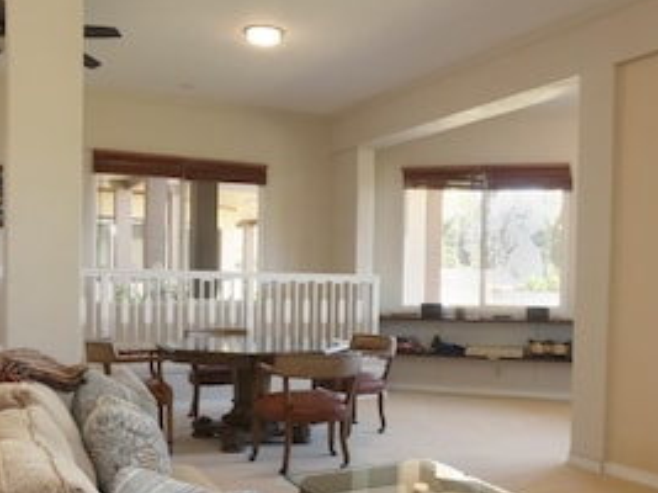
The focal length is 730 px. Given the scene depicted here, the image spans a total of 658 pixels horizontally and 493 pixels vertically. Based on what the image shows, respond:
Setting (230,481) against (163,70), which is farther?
(163,70)

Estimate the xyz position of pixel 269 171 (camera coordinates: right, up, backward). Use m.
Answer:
(-0.60, 0.79, -7.65)

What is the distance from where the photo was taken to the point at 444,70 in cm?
595

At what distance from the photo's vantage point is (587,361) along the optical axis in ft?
14.6

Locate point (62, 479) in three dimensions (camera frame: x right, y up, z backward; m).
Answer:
(-0.48, -0.43, -1.39)

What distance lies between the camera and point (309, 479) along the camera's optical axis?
115 inches

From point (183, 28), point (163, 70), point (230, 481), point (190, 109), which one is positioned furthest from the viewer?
point (190, 109)

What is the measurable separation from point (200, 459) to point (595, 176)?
119 inches

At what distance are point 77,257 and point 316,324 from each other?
4051 millimetres

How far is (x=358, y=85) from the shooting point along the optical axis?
6.58m

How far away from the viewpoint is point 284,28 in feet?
16.4

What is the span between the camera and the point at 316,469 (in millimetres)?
4405

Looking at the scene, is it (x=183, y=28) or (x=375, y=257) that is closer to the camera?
(x=183, y=28)

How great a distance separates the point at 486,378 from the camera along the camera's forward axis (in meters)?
7.07

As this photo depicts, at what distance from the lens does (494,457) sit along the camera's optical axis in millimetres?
4747

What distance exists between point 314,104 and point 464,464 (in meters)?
4.10

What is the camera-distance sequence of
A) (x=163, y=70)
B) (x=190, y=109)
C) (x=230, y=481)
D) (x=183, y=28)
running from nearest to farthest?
(x=230, y=481), (x=183, y=28), (x=163, y=70), (x=190, y=109)

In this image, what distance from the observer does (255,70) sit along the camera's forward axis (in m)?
6.13

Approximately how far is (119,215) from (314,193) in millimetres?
2024

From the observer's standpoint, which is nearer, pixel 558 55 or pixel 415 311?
pixel 558 55

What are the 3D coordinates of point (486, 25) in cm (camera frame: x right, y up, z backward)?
(107, 149, -485)

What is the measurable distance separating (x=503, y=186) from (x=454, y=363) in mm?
1836

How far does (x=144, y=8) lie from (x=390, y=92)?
2722 mm
